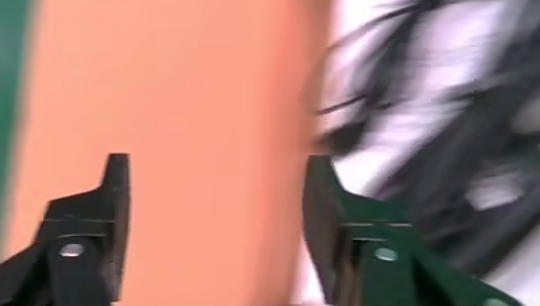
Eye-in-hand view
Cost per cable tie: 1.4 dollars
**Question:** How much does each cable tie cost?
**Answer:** Each cable tie costs 1.4 dollars.

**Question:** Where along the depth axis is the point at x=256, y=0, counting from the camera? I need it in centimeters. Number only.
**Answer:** 31.4

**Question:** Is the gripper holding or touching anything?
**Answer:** The fingers are apart and don't appear to be gripping anything, though the blur makes it hard to tell if they touch the orange surface.

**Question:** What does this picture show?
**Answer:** It shows a blurry view past two dark gripper fingers toward a large orange surface, with black shapes on a pale background to the right.

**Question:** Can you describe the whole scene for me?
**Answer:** Two dark gripper fingers reach in from the bottom of a blurry close-up, with a broad, plain orange surface behind and between them. On the right there is a pale, whitish area with black, cable-like shapes across it, and a strip of dark green runs down the left edge.

